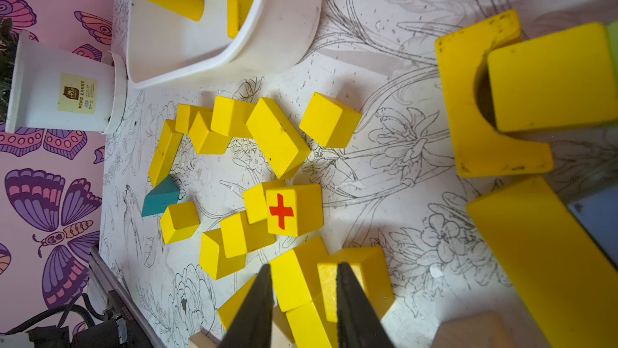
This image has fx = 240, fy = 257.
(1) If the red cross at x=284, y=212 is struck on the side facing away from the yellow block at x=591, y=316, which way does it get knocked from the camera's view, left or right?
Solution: Right.
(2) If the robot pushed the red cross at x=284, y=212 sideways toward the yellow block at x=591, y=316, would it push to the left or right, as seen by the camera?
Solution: Right.
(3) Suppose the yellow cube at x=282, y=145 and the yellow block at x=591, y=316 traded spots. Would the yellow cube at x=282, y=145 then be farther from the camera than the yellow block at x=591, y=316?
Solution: No.
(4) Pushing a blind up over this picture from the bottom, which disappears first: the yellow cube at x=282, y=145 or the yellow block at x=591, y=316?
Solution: The yellow block.
